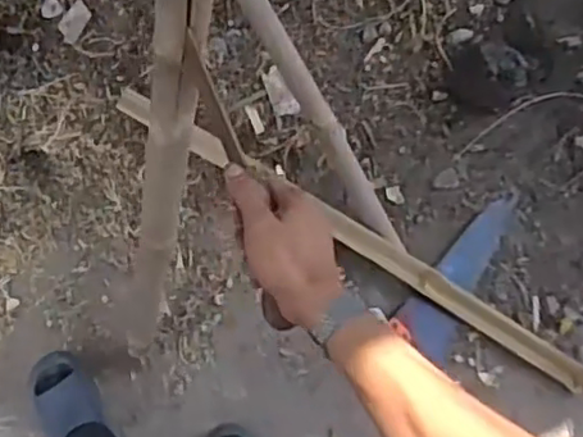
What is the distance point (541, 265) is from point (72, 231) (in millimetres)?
939

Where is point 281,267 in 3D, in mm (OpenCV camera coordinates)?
(-12, 37, 604)

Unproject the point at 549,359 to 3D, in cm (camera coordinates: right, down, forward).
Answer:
(46.9, 26.1, 161.9)

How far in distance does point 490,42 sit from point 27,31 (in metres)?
0.977

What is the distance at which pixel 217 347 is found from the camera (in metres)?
1.508

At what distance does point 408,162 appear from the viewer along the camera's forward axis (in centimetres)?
166.7

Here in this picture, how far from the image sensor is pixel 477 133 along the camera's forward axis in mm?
1688

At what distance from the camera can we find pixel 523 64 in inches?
64.73

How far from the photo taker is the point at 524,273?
1655 millimetres

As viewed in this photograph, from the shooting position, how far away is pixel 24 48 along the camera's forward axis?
146.3cm

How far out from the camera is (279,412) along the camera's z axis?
150.9 centimetres

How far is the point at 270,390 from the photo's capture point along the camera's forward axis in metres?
1.514

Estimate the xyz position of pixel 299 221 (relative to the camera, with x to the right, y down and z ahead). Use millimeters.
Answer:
(2, 1, 615)

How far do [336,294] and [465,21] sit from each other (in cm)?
128.2

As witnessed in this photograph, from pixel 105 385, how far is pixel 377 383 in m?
0.980

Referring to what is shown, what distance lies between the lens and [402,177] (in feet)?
5.447
